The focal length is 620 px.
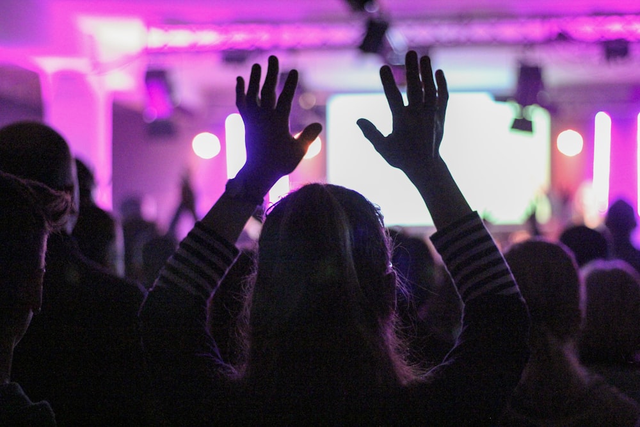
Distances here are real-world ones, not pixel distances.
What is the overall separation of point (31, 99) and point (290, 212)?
5.94 m

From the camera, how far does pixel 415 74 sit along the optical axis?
0.85 metres

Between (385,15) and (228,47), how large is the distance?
5.43 feet

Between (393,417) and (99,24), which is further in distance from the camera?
(99,24)

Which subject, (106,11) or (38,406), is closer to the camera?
(38,406)

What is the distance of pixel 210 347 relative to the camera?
2.78ft

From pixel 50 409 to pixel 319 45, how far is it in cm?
606

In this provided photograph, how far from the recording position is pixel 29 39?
18.0 ft

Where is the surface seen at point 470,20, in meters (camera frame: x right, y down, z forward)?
(1.55, -1.99, 6.37)

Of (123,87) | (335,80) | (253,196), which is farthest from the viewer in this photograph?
(335,80)

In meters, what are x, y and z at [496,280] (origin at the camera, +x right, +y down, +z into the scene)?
(0.23, 0.09, 0.80)

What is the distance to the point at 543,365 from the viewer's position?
4.51ft

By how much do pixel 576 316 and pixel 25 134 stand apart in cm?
126

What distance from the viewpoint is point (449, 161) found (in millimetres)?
8258

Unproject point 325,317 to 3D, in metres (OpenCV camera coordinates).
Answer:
(0.01, 0.13, 0.78)

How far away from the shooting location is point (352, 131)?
870cm

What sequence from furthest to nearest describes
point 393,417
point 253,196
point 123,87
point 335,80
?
point 335,80 → point 123,87 → point 253,196 → point 393,417

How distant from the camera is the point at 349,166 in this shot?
28.0ft

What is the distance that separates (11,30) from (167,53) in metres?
1.65

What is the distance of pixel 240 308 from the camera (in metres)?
1.38

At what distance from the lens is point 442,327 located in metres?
1.95

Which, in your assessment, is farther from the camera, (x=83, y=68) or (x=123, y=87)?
(x=123, y=87)

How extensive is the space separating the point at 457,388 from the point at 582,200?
9.44m
